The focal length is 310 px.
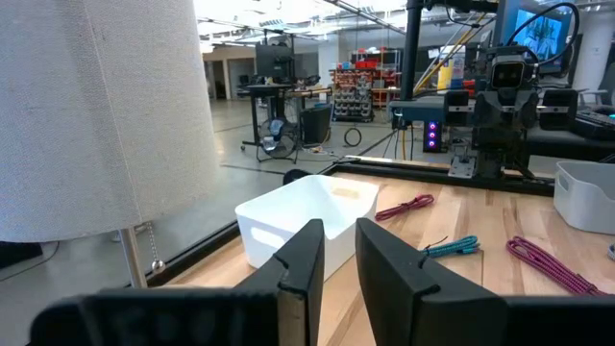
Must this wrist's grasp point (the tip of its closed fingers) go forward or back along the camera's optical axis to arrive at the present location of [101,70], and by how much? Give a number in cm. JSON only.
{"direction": "forward", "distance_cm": 4.8}

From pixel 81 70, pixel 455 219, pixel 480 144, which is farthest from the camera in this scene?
pixel 480 144

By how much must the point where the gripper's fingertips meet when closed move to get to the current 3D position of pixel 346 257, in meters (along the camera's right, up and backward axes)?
(0.036, -0.083, -0.283)

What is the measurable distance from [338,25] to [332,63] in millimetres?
514

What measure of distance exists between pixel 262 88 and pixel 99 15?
11.041 ft

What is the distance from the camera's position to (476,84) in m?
0.54

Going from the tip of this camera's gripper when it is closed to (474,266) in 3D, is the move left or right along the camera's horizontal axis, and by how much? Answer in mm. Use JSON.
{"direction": "right", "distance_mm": 175}

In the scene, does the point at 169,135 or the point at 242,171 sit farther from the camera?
the point at 242,171

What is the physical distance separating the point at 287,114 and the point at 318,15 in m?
1.67

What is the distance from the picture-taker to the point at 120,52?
16.3cm

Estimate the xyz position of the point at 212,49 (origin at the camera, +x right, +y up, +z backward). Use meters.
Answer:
(-1.452, 1.893, -4.622)

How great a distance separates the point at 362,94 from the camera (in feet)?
13.30

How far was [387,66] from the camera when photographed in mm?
4026

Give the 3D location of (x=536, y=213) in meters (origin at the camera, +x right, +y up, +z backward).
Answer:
(0.320, -0.053, -0.436)

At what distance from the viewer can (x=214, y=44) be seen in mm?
4592

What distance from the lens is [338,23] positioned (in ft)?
14.15

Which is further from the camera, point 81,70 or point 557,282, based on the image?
point 557,282

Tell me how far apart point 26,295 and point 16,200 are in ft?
6.30

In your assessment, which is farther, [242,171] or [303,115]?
[303,115]

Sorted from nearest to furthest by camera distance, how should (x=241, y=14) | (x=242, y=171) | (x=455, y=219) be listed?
(x=455, y=219) → (x=242, y=171) → (x=241, y=14)

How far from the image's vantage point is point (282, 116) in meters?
3.56

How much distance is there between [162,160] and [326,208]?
14.13 inches

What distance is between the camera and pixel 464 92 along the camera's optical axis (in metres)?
0.57

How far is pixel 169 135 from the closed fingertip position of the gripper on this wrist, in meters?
0.13

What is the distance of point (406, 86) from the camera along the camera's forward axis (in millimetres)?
1095

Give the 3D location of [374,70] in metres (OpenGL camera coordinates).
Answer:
(0.820, 1.352, -3.971)

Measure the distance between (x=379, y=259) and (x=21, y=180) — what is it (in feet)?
0.66
